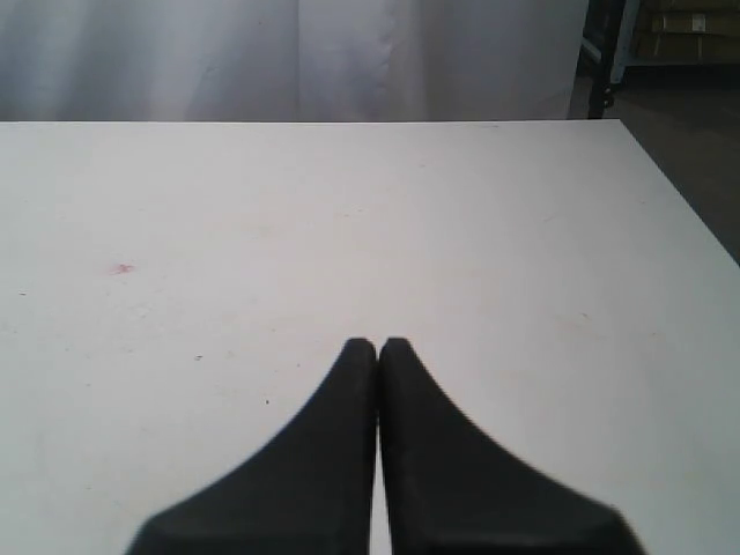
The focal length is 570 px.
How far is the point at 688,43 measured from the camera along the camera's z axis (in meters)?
2.538

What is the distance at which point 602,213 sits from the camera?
0.498m

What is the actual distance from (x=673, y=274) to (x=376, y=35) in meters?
0.494

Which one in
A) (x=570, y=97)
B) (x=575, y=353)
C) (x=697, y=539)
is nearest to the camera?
(x=697, y=539)

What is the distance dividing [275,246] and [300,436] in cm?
39.1

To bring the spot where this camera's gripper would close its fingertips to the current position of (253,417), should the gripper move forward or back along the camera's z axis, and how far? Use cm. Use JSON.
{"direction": "forward", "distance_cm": 20.5}

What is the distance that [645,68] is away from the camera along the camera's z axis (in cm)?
270.3

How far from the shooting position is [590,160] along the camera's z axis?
579 millimetres

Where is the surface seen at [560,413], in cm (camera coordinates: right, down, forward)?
(10.9, 9.1, 32.5)

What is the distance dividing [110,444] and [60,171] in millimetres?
359

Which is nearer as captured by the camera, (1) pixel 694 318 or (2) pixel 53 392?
(2) pixel 53 392

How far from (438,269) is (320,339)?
0.370 feet

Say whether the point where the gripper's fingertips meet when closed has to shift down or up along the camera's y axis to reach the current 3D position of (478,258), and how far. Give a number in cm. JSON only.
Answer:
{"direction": "up", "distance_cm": 3.0}

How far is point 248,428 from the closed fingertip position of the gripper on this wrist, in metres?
0.220

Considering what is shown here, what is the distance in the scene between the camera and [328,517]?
5.5 centimetres

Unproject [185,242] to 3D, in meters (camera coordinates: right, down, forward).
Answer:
(-0.151, -0.009, 0.470)

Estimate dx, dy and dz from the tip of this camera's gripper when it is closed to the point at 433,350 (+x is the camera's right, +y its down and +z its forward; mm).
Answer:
(40, 29, 246)

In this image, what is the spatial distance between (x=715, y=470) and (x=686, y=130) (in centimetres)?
230.0

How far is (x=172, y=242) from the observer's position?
470 mm

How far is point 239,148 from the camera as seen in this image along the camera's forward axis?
61.2 cm

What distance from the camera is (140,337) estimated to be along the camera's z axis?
1.247 feet

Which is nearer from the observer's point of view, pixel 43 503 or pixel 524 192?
pixel 43 503

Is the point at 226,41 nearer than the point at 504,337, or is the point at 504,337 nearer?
the point at 504,337

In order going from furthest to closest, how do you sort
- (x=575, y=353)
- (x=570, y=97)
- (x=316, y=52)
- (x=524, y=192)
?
(x=570, y=97) → (x=316, y=52) → (x=524, y=192) → (x=575, y=353)

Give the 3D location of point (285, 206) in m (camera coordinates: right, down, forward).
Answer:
(-0.076, -0.042, 0.514)

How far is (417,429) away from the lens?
0.080 m

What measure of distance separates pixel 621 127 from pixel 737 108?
2240 mm
